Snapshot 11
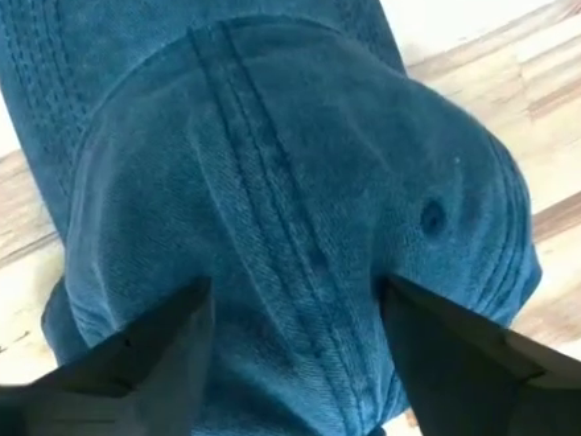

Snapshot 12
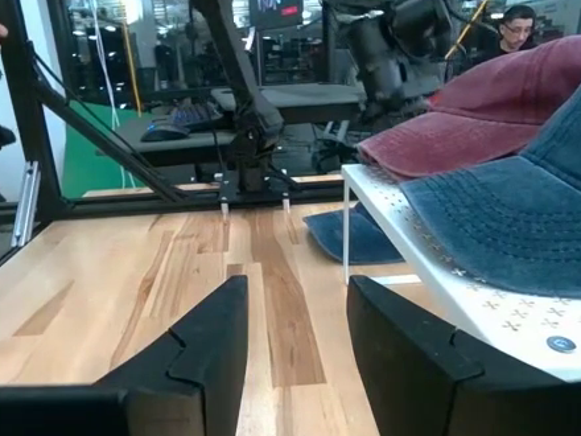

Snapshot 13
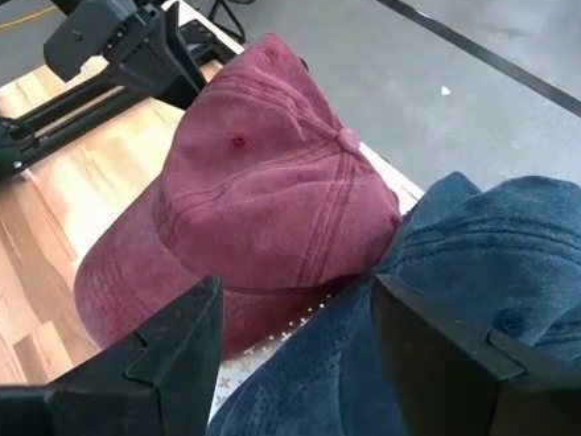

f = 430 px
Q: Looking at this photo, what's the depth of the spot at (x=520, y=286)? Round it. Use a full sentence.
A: From the lens, the spot at (x=520, y=286) is about 0.15 meters away.
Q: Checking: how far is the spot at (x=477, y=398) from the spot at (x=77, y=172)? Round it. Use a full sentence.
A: As the crow flies, the spot at (x=477, y=398) to the spot at (x=77, y=172) is 0.56 meters.
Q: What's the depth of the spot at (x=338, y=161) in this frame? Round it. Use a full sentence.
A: The spot at (x=338, y=161) has a depth from the camera of 0.25 meters.
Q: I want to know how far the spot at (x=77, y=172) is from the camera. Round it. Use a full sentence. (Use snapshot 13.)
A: Relative to the camera, the spot at (x=77, y=172) sits at a depth of 0.53 meters.
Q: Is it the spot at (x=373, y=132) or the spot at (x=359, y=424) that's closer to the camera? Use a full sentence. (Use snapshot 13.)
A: Comparing the spot at (x=373, y=132) with the spot at (x=359, y=424), the nearer to the camera is the spot at (x=359, y=424).
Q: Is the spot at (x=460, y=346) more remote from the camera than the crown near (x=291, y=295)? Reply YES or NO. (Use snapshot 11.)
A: NO.
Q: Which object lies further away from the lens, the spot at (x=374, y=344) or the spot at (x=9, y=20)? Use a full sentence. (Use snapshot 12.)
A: Of the spot at (x=374, y=344) and the spot at (x=9, y=20), the one sitting further away is the spot at (x=9, y=20).
